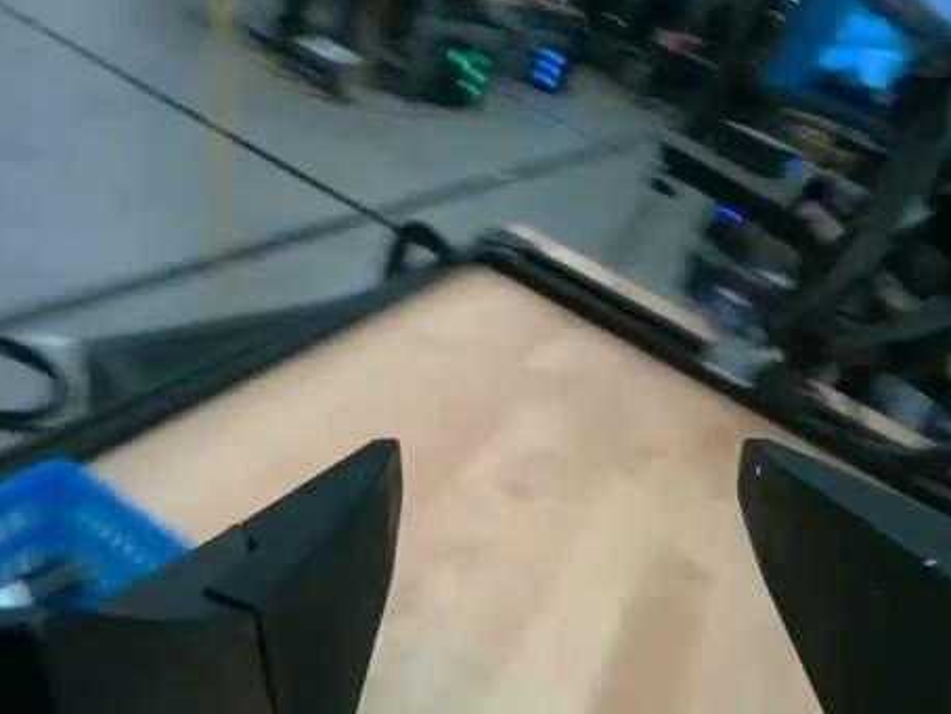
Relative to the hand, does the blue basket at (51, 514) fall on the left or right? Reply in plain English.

Easy: left.

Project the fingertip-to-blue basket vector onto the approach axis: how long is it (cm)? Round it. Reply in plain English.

I'd say 16 cm.

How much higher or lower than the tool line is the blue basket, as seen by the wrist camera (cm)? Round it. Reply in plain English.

Looks like 12 cm down.

